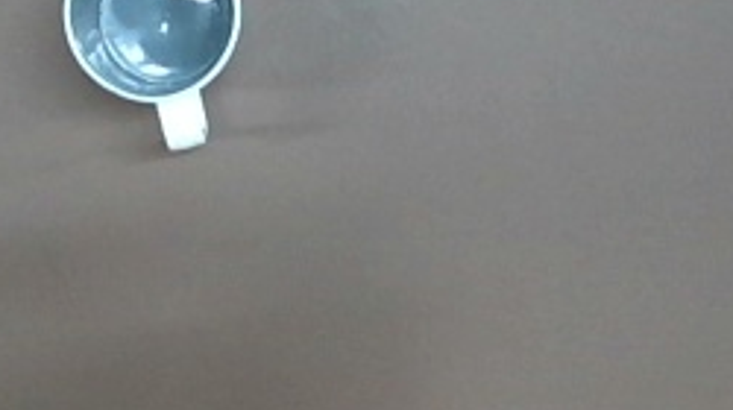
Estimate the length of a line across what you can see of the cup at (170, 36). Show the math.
Real span ≈ 9.1 cm
Edges: (65, 4), (230, 55)
Apparent span = sqrt((230 - 65)^2 + (55 - 4)^2) = 173 px
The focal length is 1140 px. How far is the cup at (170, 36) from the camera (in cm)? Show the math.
Depth = focal length * real span / apparent span = 1140 * 9.1 / 173 = 60.0 cm
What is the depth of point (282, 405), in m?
0.641
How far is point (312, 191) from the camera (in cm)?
62.8
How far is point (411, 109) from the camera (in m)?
0.622
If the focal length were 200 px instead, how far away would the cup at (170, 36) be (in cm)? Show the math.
Depth = focal length * real span / apparent span = 200 * 9.1 / 173 = 10.5 cm
